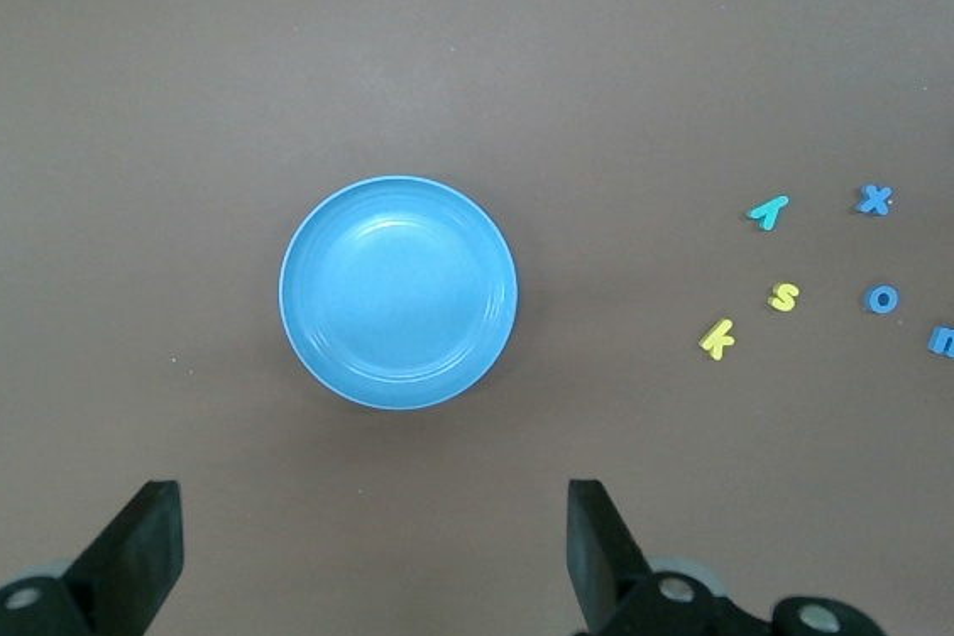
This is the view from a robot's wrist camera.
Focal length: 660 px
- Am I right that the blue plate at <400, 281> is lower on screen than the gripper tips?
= no
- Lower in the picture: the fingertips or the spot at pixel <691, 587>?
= the spot at pixel <691, 587>
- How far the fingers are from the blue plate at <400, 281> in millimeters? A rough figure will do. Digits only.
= 398
